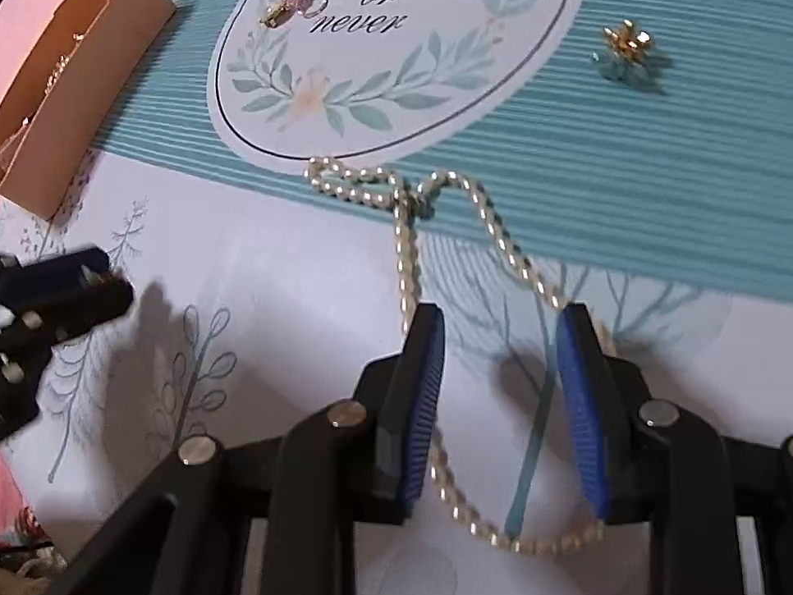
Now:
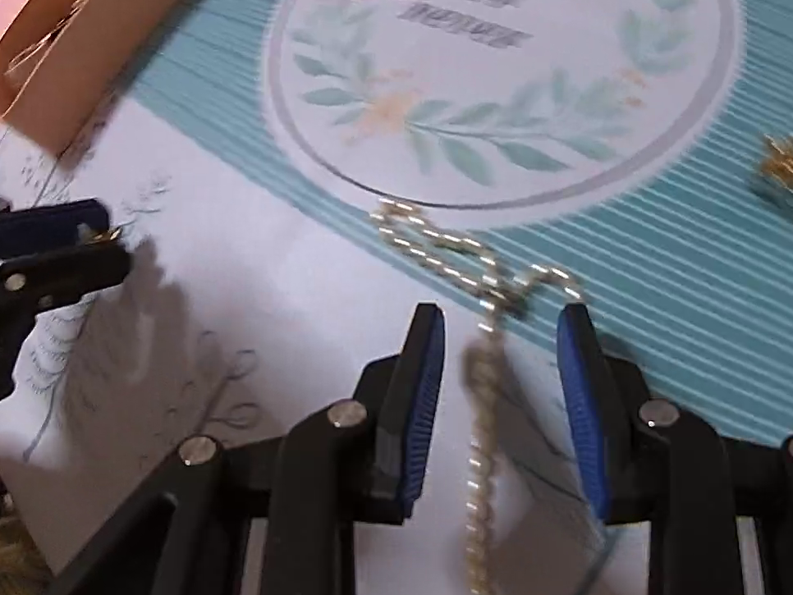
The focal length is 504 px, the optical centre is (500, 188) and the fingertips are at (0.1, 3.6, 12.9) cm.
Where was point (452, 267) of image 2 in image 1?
[369, 194]
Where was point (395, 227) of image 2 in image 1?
[322, 179]
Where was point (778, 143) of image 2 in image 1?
[615, 32]
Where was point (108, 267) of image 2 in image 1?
[114, 300]
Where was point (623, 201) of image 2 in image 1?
[495, 112]
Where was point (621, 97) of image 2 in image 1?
[487, 40]
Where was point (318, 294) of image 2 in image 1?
[270, 248]
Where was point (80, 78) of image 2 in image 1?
[60, 152]
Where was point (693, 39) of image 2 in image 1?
out of view
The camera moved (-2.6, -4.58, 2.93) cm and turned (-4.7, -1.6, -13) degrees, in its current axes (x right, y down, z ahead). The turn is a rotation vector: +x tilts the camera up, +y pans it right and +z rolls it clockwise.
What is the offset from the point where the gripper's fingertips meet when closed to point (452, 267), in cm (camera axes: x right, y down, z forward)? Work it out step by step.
Same point in image 1: (369, 194)
Lens distortion: small
With the camera's turn undone = (369, 194) rotated by (4.7, 1.6, 13) degrees = (390, 125)
Parallax in y = 125 − 267 = -142 px
Pixels from centre = 125 − 188 = -63 px
Depth = (focal length × move down − pixels from centre × move ahead) ÷ parallax = (504 × (-4.58) − (-63) × 2.93) ÷ (-142) = (-2308.32 − (-184.59)) ÷ (-142) = -2123.73 ÷ (-142) = 15.0 cm
Right of the camera = (x − centre x) × depth ÷ focal length = (452 − 500) × 15.0 ÷ 504 = -1.4 cm
Down from the camera = (y − centre y) × depth ÷ focal length = (267 − 188) × 15.0 ÷ 504 = 2.4 cm
From the fingertips = (right, down, depth) − fingertips = (-1.4, 2.4, 15.0) − (0.1, 3.6, 12.9) = (-1.5, -1.2, 2.1) cm
Would the fingertips close on that exact spot? no
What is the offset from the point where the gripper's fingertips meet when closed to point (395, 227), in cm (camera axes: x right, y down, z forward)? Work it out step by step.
Same point in image 1: (322, 179)
Lens distortion: small
With the camera's turn undone = (322, 179) rotated by (4.7, 1.6, 13) degrees = (347, 100)
Parallax in y = 100 − 227 = -127 px
Pixels from centre = 100 − 188 = -88 px
Depth = (focal length × move down − pixels from centre × move ahead) ÷ parallax = (504 × (-4.58) − (-88) × 2.93) ÷ (-127) = (-2308.32 − (-257.84)) ÷ (-127) = -2050.48 ÷ (-127) = 16.1 cm
Right of the camera = (x − centre x) × depth ÷ focal length = (395 − 500) × 16.1 ÷ 504 = -3.4 cm
Down from the camera = (y − centre y) × depth ÷ focal length = (227 − 188) × 16.1 ÷ 504 = 1.2 cm
From the fingertips = (right, down, depth) − fingertips = (-3.4, 1.2, 16.1) − (0.1, 3.6, 12.9) = (-3.5, -2.4, 3.2) cm
Would the fingertips close on that exact spot? no
